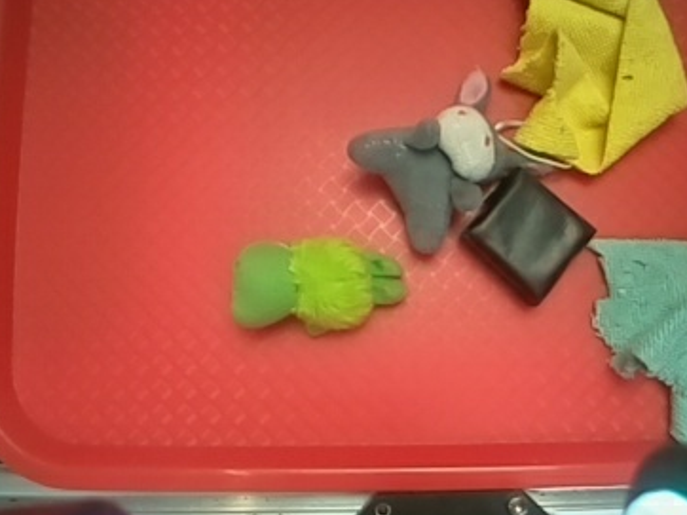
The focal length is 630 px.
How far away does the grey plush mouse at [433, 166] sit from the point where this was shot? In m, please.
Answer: around 0.275 m
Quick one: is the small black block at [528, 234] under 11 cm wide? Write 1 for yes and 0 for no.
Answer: 1
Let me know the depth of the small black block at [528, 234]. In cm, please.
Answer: around 28.0 cm
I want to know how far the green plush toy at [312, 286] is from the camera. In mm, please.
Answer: around 274 mm
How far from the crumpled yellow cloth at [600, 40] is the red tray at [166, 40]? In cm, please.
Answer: around 21.4 cm
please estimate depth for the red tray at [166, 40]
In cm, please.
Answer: around 31.1 cm
